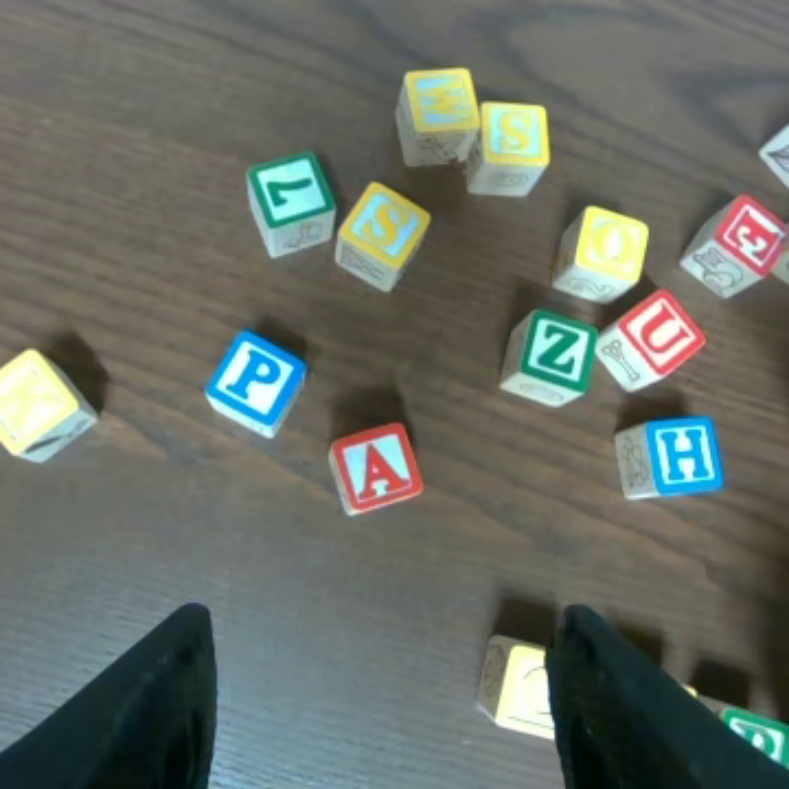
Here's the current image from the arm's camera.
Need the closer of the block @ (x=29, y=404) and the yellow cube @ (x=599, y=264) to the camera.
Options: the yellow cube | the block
the block
